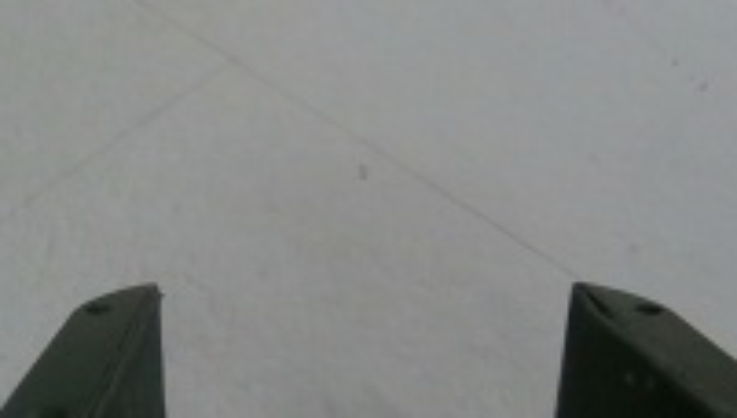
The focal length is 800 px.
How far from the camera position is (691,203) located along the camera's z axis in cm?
17.2

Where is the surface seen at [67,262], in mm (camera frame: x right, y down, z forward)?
(-54, 10, 139)

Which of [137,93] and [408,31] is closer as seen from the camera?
[137,93]

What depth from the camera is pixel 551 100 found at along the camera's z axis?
0.615 ft

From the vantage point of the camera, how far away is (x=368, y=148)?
0.555 feet

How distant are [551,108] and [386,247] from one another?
5.8 centimetres

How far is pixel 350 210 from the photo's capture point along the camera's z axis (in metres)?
0.157

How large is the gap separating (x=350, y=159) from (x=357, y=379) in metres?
0.051

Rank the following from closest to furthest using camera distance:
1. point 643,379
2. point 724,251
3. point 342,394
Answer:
point 643,379 < point 342,394 < point 724,251

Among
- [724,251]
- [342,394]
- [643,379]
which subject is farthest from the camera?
[724,251]

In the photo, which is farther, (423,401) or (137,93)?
(137,93)

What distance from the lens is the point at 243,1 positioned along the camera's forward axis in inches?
7.67

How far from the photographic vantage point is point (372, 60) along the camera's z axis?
18.7 centimetres

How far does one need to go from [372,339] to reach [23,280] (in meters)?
0.062

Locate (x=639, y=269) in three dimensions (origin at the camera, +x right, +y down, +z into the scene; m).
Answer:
(0.052, 0.012, 0.158)

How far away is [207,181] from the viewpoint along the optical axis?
0.157 meters

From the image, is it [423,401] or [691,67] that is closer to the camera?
[423,401]

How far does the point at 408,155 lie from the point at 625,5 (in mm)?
83

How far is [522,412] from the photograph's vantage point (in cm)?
13.4

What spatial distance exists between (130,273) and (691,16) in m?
0.157

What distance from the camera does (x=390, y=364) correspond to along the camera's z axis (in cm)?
13.6

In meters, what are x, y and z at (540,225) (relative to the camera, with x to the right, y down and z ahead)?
(0.034, 0.004, 0.162)
